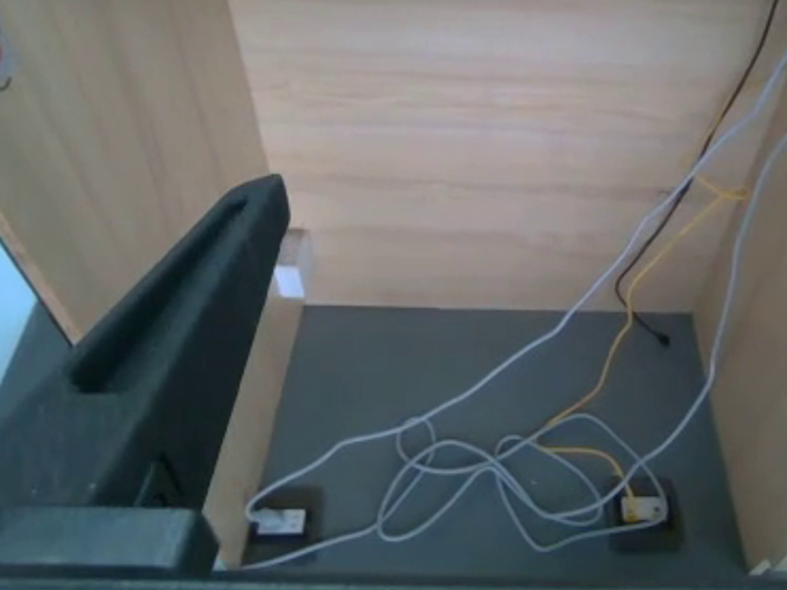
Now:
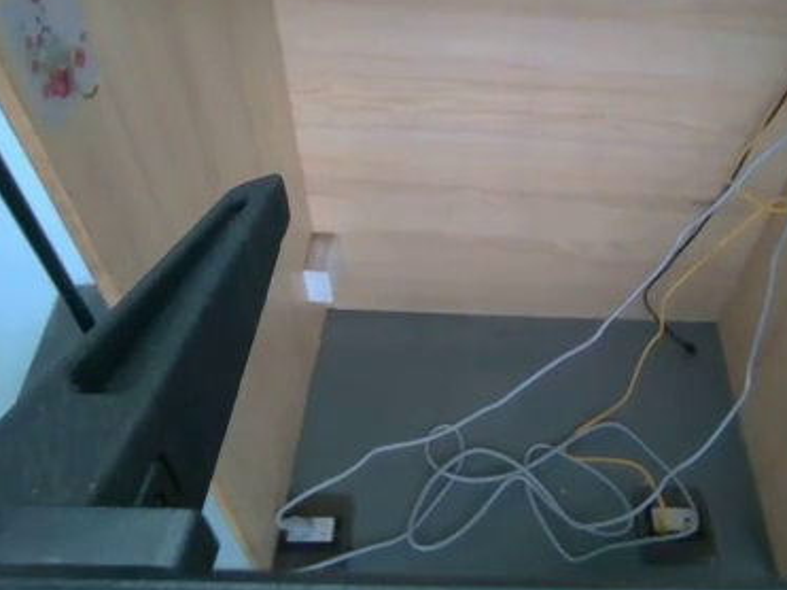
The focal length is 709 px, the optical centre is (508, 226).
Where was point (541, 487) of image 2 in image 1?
[511, 477]
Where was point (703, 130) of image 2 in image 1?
[662, 119]
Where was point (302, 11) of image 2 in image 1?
[256, 6]
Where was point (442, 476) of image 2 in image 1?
[412, 468]
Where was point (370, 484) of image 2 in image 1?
[339, 476]
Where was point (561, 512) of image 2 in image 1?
[530, 503]
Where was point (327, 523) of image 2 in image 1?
[298, 515]
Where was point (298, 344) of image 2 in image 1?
[266, 338]
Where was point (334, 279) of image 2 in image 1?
[304, 274]
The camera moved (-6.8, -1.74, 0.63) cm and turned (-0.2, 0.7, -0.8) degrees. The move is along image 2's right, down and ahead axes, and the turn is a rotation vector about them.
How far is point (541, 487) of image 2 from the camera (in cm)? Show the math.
Match in image 1: (511, 477)
Lens distortion: small
Without the rotation = (511, 477) rotated by (0.2, -0.7, 0.8) degrees = (499, 474)
Shift in x = 499 - 541 = -42 px
Pixels from centre = 499 - 508 = -9 px
Depth = (focal length * move right - pixels from centre * move ahead) / shift = (709 * (-6.8) - (-9) * 0.63) / (-42) = (-4821.2 - (-5.67)) / (-42) = -4815.53 / (-42) = 114.7 cm
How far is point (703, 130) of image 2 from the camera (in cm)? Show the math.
Match in image 1: (662, 119)
Lens distortion: small
Without the rotation = (662, 119) rotated by (0.2, -0.7, 0.8) degrees = (655, 119)
Shift in x = 655 - 703 = -48 px
Pixels from centre = 655 - 508 = 147 px
Depth = (focal length * move right - pixels from centre * move ahead) / shift = (709 * (-6.8) - 147 * 0.63) / (-48) = (-4821.2 - 92.61) / (-48) = -4913.81 / (-48) = 102.4 cm
